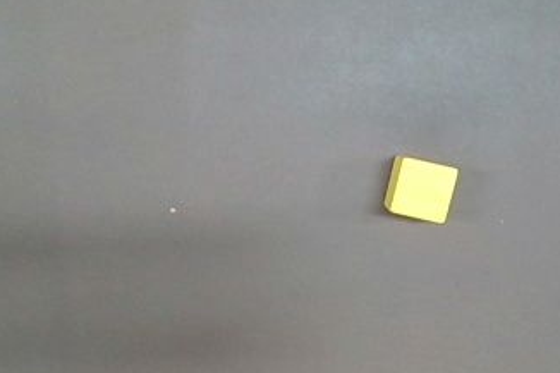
1. Can you estimate how wide the yellow block actually is?
A. 0.173 m
B. 0.079 m
C. 0.053 m
D. 0.117 m
C.
